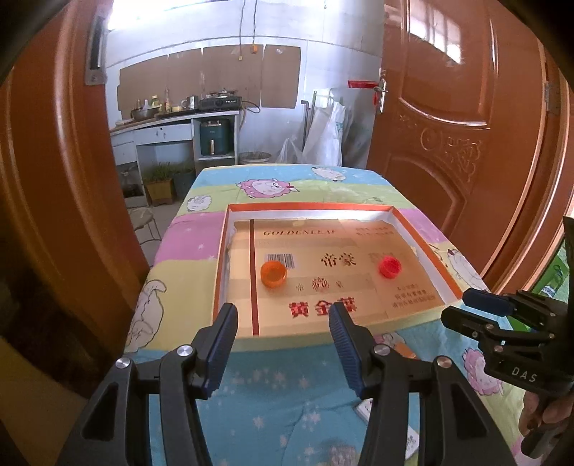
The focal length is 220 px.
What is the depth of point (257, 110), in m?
1.71
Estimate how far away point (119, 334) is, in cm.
17.8
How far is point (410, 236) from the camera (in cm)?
32.7
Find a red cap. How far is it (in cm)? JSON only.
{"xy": [389, 266], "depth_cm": 27.4}
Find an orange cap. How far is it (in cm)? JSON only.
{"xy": [273, 272], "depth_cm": 25.1}
